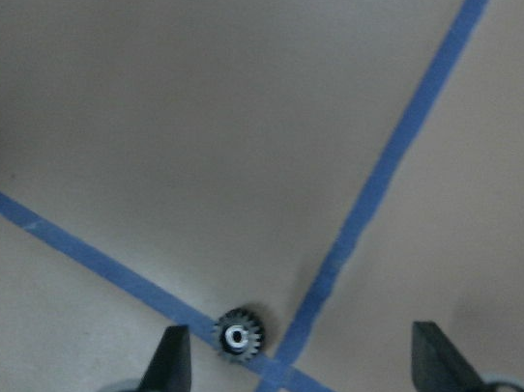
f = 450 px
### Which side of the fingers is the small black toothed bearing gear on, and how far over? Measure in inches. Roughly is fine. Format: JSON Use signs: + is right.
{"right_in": -1}

